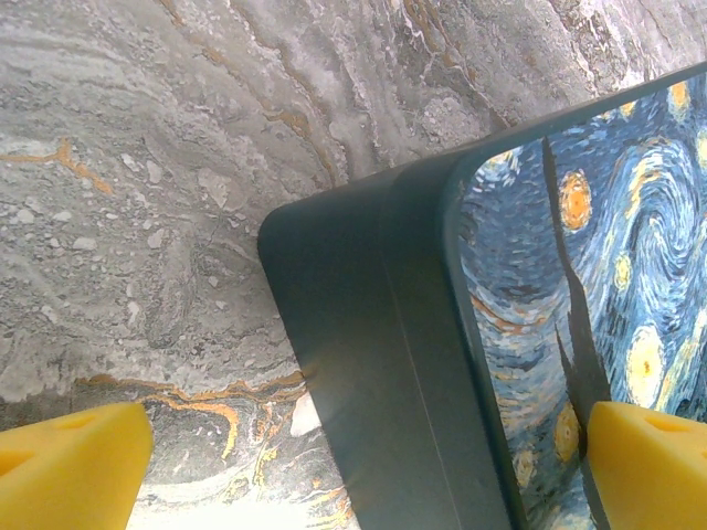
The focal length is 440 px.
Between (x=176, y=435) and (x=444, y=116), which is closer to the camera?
(x=176, y=435)

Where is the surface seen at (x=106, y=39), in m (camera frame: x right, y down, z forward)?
(-0.061, -0.055, 0.104)

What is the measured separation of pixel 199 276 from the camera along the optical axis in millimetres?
117

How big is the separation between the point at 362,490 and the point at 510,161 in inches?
4.17

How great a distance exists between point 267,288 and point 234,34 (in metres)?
0.07

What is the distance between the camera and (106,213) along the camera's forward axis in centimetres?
10.4

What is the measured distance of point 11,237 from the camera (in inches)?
3.66

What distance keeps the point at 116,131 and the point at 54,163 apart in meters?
0.02

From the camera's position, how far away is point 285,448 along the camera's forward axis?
132 millimetres

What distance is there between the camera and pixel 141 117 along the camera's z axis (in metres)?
0.11

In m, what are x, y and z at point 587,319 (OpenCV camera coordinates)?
(0.049, 0.012, 0.092)

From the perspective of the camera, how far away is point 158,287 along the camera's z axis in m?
0.11

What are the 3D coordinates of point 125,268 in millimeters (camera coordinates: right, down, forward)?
(-58, 1, 106)

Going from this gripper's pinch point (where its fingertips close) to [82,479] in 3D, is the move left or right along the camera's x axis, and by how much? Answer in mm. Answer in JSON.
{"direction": "left", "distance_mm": 49}

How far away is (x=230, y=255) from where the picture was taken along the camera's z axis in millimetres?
122

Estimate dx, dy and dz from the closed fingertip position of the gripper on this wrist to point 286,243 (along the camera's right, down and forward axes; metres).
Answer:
(-0.020, -0.041, 0.018)

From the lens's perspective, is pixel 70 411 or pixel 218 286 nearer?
pixel 70 411

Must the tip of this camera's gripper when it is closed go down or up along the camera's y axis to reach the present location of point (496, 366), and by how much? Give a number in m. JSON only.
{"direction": "up", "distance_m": 0.018}

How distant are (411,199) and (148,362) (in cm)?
8.1

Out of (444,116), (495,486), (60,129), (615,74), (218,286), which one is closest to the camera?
(495,486)

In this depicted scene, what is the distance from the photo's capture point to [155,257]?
110mm

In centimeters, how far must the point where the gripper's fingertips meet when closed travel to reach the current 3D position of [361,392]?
1.3

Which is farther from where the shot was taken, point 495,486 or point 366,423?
point 366,423

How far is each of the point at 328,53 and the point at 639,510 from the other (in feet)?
0.47

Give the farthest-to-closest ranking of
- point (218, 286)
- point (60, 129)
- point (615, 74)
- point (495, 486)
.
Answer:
point (615, 74) → point (218, 286) → point (60, 129) → point (495, 486)

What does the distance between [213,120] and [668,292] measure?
0.13m

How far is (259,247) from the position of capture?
0.12 meters
